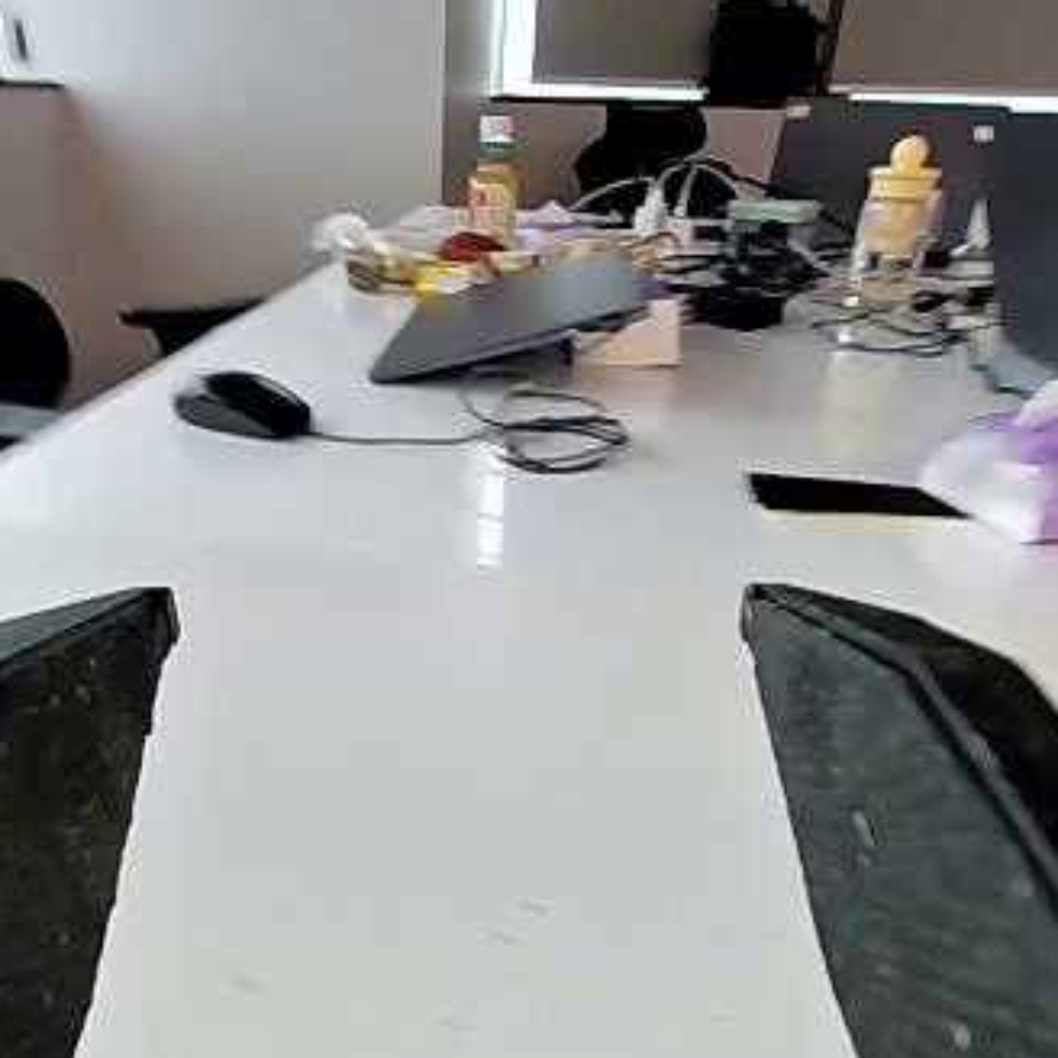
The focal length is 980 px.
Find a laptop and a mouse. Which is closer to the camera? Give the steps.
Laptop: pixel (569, 304), depth ≈ 79.9 cm
Mouse: pixel (230, 401), depth ≈ 65.6 cm
Compare the depths: 65.6 < 79.9
Closer to the camera: mouse
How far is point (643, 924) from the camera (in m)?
0.28
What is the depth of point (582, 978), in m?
0.26
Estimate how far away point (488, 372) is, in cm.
81.0
